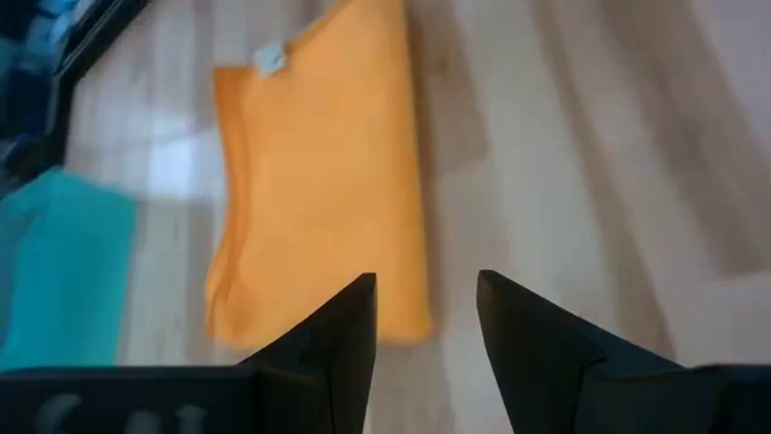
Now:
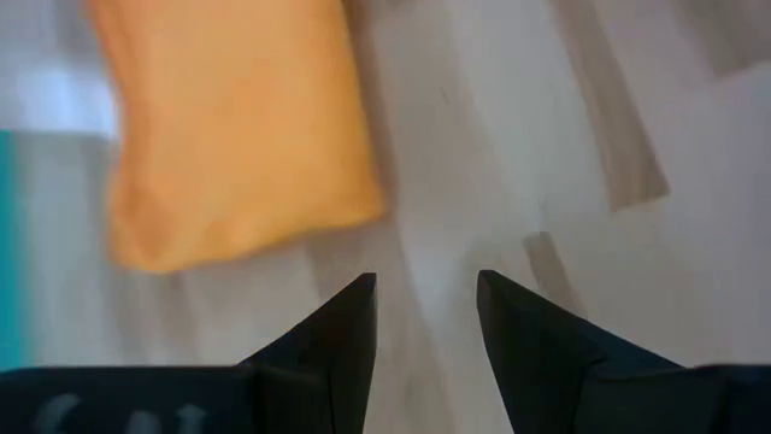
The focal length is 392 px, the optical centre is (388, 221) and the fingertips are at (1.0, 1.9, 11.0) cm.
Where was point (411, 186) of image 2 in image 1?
[458, 309]
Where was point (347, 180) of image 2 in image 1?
[407, 306]
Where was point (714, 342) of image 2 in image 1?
out of view
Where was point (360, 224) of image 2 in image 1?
[414, 343]
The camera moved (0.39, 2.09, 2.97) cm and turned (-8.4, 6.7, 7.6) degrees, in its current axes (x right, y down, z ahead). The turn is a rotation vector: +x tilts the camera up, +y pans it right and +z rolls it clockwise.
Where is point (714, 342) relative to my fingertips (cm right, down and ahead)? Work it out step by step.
Same point in image 1: out of view, so can't triangulate
Depth by eye ≈ 11.6 cm
Right of the camera ≈ 9.8 cm
Down from the camera ≈ 3.7 cm
From the fingertips = (right, down, depth) - fingertips = (9.8, 3.7, 11.6) - (1.0, 1.9, 11.0) = (8.8, 1.8, 0.6) cm
Between the fingers? no
